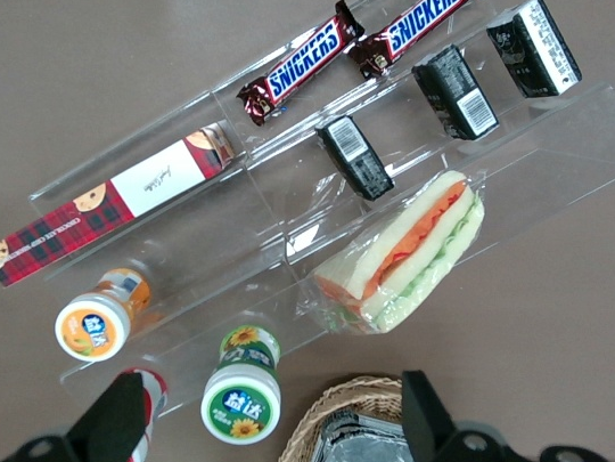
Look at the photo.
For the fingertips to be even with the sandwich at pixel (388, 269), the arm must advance 13.2 cm.
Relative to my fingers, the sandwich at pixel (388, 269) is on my right.
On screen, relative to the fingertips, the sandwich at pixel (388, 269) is higher.
